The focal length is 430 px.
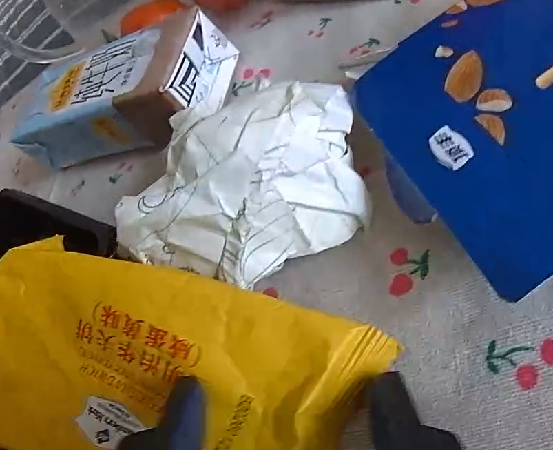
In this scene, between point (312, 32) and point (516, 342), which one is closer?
point (516, 342)

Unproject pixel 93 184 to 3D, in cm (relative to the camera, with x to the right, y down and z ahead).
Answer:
(-9.0, -2.0, 23.3)

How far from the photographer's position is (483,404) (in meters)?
0.099

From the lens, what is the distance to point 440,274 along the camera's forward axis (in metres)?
0.121

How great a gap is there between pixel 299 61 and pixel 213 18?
76 millimetres

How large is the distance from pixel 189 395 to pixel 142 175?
0.132m

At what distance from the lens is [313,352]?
10.8 centimetres

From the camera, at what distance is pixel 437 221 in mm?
128

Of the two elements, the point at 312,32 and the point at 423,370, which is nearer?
the point at 423,370

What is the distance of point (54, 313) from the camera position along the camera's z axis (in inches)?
4.81

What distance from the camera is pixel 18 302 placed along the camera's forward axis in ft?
0.411

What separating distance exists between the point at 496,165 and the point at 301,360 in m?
0.063

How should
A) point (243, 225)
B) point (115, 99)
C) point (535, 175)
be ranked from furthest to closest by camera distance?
1. point (115, 99)
2. point (243, 225)
3. point (535, 175)

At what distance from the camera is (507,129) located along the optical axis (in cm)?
10.8

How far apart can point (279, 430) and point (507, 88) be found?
100 mm

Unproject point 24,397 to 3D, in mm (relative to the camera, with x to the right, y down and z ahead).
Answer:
(-70, 47, 119)

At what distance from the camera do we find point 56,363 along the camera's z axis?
119 millimetres

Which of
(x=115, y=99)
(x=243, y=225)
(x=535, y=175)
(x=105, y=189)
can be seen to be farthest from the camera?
(x=105, y=189)

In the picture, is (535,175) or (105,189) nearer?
(535,175)

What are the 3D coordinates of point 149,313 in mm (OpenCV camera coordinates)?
(-31, 21, 116)

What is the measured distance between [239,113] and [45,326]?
7.6cm

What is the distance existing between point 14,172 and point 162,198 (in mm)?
242

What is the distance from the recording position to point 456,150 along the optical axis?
0.373ft
